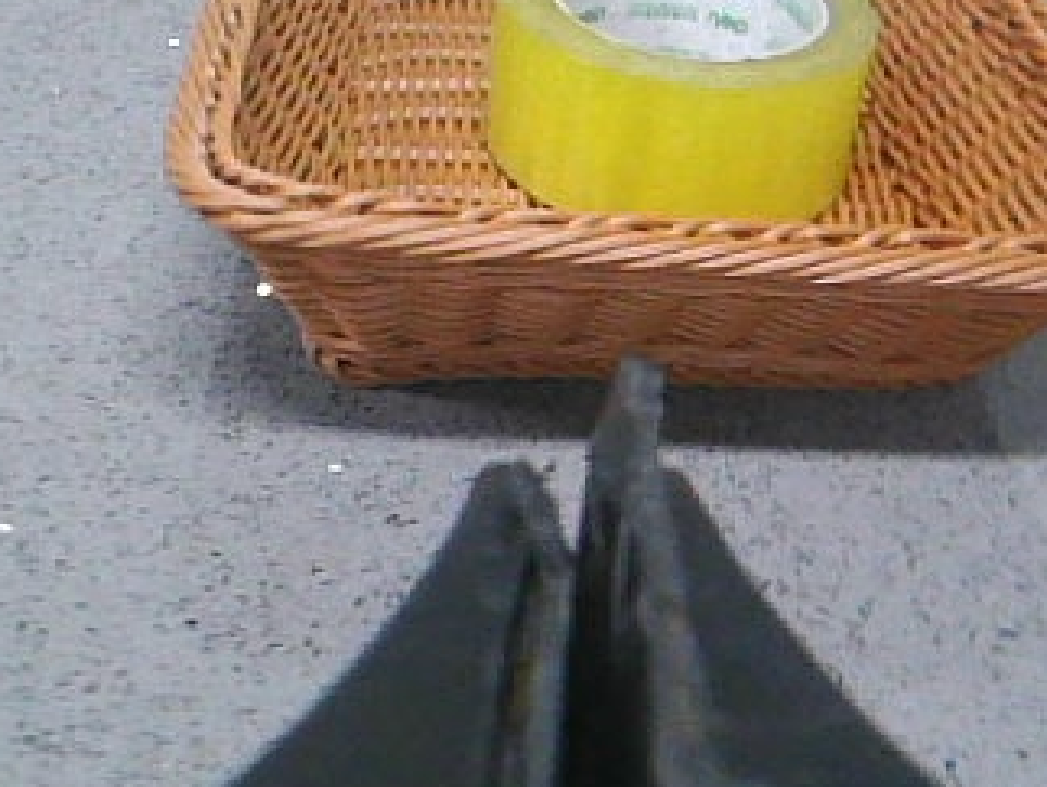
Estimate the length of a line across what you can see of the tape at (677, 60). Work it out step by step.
Actual size ≈ 10.3 cm
Edge pixels: (491, 58), (861, 78)
Size in pixels = √((861 - 491)² + (78 - 58)²) = 371 px
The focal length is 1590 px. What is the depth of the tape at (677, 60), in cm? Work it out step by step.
Depth = focal length × actual size / size in pixels = 1590 × 10.3 / 371 = 44.1 cm
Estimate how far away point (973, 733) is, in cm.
32.2
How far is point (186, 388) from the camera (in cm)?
38.8
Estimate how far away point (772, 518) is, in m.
0.370
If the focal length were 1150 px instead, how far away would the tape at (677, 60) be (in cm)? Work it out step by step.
Depth = focal length × actual size / size in pixels = 1150 × 10.3 / 371 = 31.9 cm
